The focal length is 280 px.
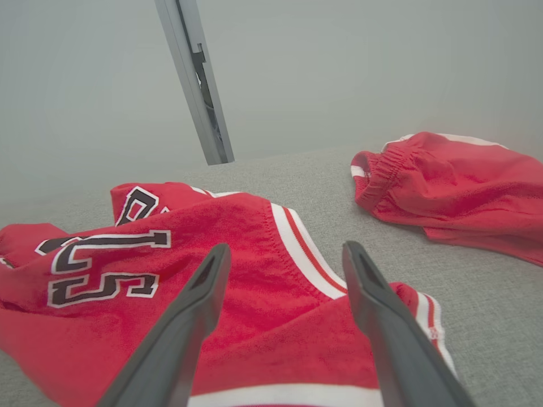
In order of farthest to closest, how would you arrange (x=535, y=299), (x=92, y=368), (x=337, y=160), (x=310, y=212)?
(x=337, y=160) → (x=310, y=212) → (x=535, y=299) → (x=92, y=368)

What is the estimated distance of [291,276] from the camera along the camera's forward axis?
149mm

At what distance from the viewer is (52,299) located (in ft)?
0.53

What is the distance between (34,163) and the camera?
69.2 centimetres

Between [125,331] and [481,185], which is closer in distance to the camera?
[125,331]

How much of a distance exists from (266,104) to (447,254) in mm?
535

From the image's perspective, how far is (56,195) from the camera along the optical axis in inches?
16.14

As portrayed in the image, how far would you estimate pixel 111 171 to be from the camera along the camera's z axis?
0.71 metres

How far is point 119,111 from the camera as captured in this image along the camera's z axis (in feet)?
2.09

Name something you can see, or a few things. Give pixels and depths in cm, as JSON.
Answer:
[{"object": "cloth", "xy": [146, 294], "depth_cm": 16.5}]

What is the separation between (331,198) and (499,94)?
0.63m

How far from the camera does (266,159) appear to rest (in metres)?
0.41

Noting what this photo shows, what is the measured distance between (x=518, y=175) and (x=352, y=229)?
146 millimetres

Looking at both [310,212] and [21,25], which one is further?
[21,25]

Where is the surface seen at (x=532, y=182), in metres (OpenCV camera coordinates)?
(0.187, -0.016, 0.192)

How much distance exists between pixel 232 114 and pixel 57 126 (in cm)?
39.5

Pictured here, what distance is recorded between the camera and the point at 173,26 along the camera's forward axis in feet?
1.85

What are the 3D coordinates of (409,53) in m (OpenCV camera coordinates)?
(0.286, -0.310, 0.589)
